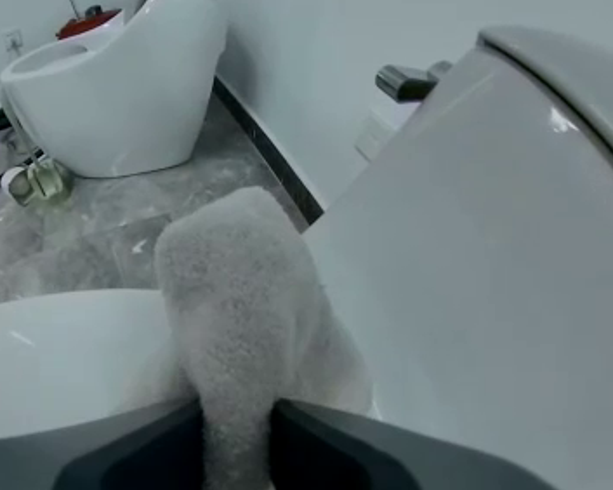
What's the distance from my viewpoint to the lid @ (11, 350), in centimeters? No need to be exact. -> About 9 cm
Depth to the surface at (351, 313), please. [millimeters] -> About 192 mm
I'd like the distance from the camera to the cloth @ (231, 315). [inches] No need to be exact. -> About 4 in
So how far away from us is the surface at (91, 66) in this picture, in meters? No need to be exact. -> About 0.42 m
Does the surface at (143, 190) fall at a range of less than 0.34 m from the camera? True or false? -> False
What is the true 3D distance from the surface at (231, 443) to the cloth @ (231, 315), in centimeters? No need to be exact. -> About 5 cm
